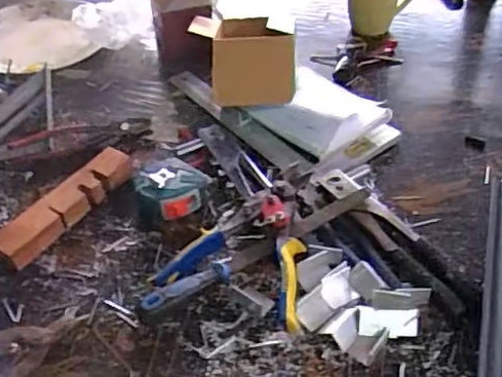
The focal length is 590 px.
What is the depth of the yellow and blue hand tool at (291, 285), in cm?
63.4
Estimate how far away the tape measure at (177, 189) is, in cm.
74.6
